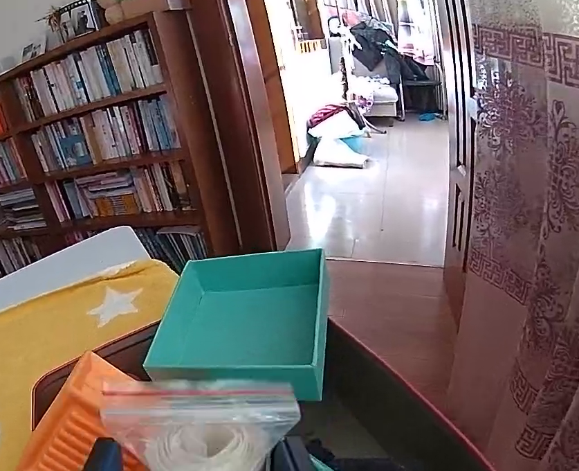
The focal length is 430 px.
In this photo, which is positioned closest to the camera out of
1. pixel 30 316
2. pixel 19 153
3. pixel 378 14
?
pixel 30 316

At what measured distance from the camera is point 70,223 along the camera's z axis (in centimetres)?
174.9

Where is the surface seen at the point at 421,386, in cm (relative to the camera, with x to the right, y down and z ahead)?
(40.3, 41.5, 115.4)

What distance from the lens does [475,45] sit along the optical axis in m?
0.607

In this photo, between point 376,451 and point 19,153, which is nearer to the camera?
point 376,451

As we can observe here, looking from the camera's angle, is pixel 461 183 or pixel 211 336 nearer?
pixel 211 336

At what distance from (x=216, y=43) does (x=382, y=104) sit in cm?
285.6

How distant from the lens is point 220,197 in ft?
5.389

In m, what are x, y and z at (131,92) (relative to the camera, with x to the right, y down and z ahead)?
(-0.533, -0.543, 1.414)

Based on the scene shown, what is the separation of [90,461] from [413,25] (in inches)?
174.14

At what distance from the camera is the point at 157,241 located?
1702 mm

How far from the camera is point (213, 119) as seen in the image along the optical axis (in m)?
1.576

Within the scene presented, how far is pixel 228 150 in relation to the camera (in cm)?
163.1

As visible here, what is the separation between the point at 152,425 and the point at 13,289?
0.530 metres

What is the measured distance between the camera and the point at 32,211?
1.776m

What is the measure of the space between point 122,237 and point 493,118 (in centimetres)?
62.1

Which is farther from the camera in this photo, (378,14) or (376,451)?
(378,14)

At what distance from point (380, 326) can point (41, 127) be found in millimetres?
1577

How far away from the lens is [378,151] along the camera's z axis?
3325mm

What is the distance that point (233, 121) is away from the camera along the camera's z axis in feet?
5.163

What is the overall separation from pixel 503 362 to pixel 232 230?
1248 mm

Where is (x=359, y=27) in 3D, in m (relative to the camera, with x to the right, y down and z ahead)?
(0.851, -2.284, 4.212)

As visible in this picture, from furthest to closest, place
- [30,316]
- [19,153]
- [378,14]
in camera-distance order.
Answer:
[378,14] > [19,153] > [30,316]
